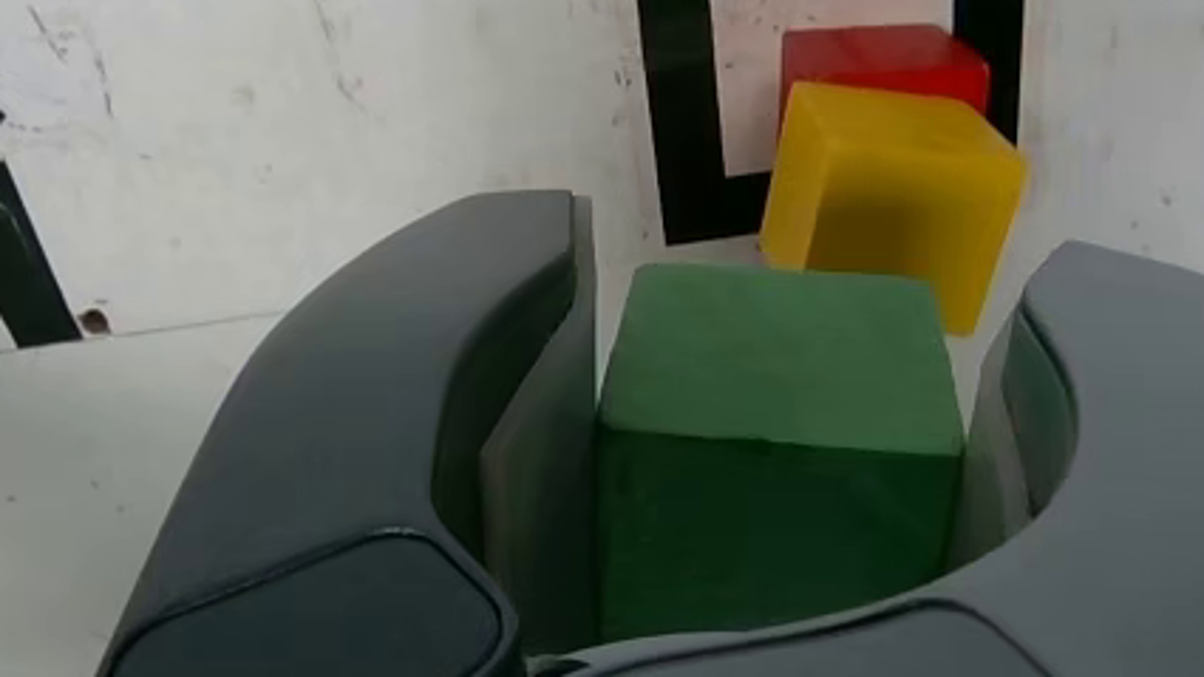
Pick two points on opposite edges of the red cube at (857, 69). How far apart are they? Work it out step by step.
Actual span: about 4.7 cm
Endpoints: (780, 68), (990, 71)
Span in the image = sqrt((990 - 780)^2 + (71 - 68)^2) = 210 px
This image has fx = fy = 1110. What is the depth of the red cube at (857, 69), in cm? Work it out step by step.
Distance = focal length * actual span / span in the image = 1110 * 4.7 / 210 = 24.8 cm
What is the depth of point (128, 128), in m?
0.287
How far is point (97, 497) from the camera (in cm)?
34.4
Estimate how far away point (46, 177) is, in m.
0.292
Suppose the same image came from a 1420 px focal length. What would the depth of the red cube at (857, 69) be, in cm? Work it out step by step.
Distance = focal length * actual span / span in the image = 1420 * 4.7 / 210 = 31.8 cm
